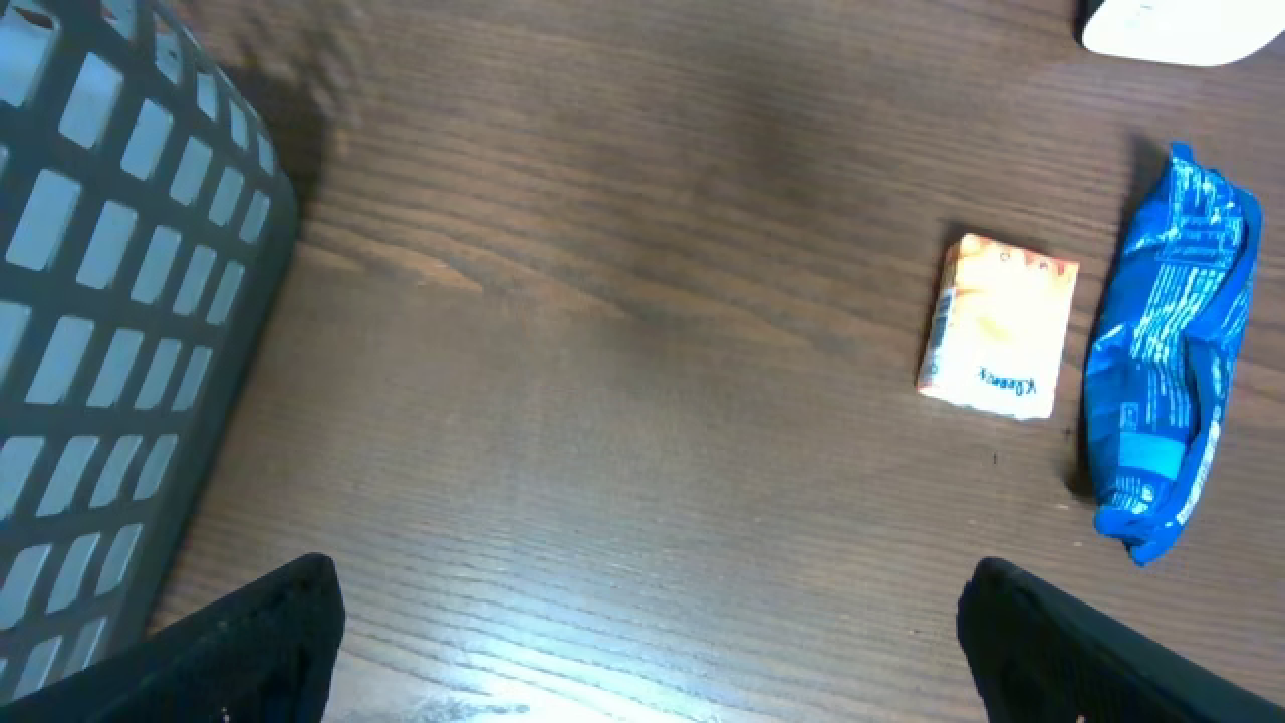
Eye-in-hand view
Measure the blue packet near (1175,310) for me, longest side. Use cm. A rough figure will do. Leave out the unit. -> 17
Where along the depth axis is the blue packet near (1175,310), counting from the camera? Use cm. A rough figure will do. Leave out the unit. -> 30
